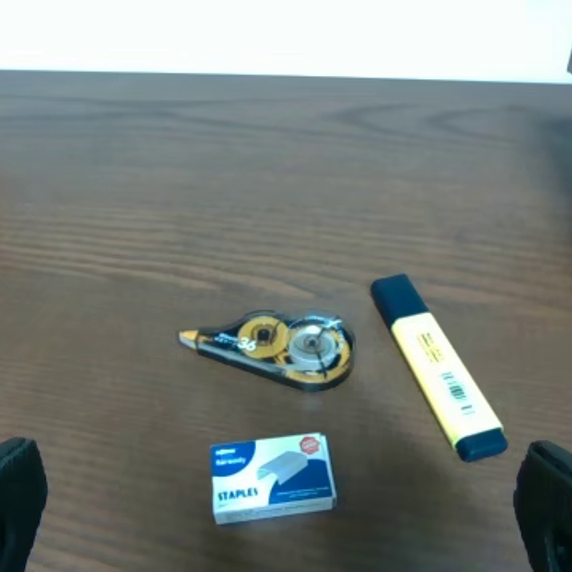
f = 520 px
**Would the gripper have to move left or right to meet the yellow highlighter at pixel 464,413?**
From what I can see, right.

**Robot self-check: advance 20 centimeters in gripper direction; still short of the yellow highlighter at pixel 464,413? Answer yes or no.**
No

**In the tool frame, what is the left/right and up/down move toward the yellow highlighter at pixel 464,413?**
Go 8.9 centimeters right and 8.8 centimeters down.

